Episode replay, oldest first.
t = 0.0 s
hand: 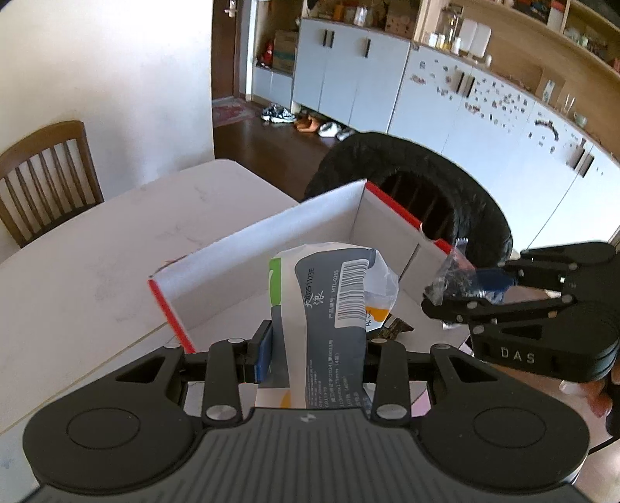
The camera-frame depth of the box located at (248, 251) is 29.5 centimeters.
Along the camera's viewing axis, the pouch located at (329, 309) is 11.5 centimeters out.
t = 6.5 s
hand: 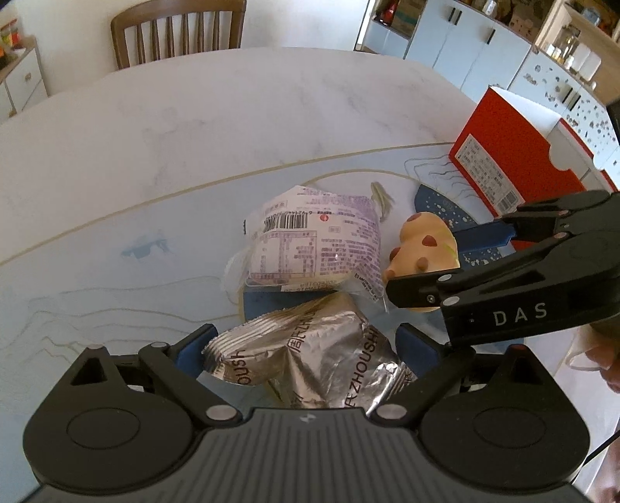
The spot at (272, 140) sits 25.8 centimeters from the camera.
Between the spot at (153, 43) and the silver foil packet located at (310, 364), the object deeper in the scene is the spot at (153, 43).
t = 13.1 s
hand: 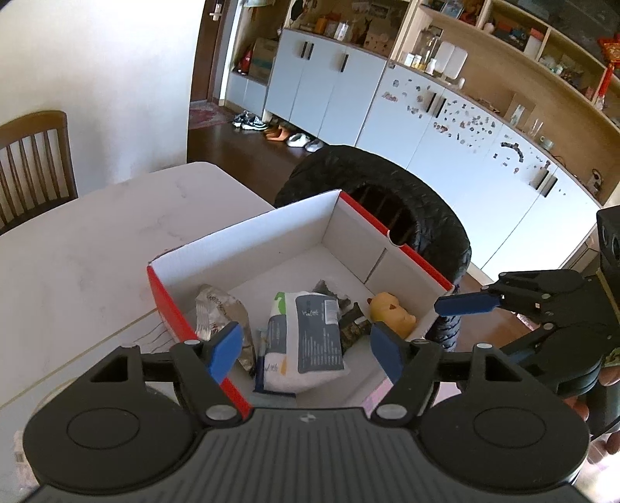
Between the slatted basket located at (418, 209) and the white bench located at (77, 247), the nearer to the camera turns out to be the white bench.
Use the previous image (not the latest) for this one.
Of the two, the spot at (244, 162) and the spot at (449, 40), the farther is the spot at (449, 40).
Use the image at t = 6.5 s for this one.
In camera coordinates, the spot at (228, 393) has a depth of 14.7 centimeters.
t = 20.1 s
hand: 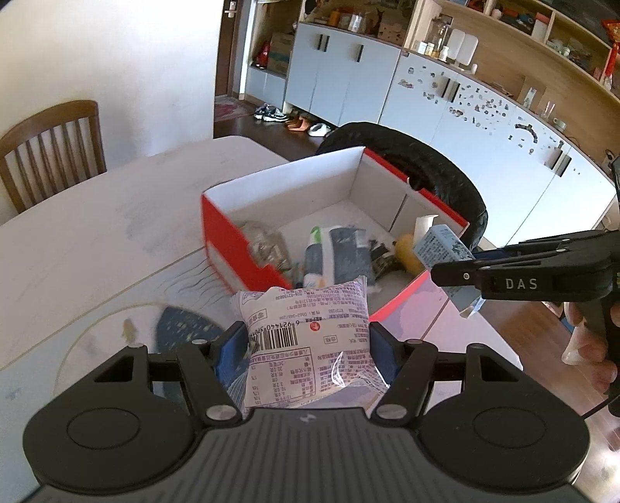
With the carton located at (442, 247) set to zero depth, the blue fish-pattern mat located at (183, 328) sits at 8.8 centimeters.
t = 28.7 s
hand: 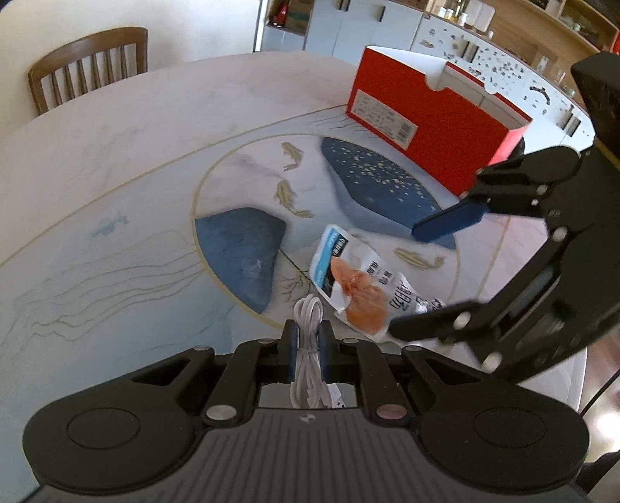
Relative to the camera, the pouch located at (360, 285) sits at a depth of 18.7 centimeters.
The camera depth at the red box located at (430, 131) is 29.6 centimeters.
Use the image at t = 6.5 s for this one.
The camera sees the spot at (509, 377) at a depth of 6.4 centimeters.
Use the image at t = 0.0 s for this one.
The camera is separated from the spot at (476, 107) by 130.1 centimeters.
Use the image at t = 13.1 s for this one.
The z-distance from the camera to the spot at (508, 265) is 157.5 centimeters.
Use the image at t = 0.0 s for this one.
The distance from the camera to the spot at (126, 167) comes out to 97.9 centimeters.
